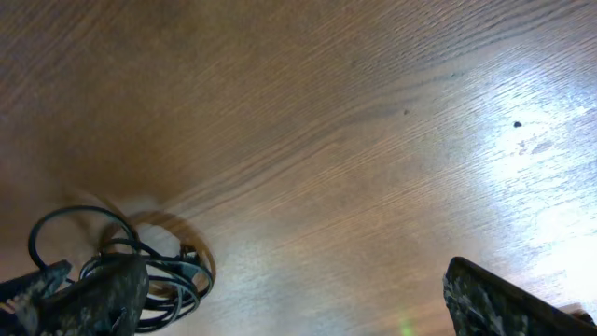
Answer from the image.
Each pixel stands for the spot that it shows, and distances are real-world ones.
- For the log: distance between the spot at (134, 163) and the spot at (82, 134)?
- 5.0 cm
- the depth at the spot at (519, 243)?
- 28.6 cm
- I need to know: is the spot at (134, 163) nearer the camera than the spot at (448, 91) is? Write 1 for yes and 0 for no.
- 0
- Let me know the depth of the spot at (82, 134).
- 26.6 cm
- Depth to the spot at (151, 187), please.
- 28.8 cm
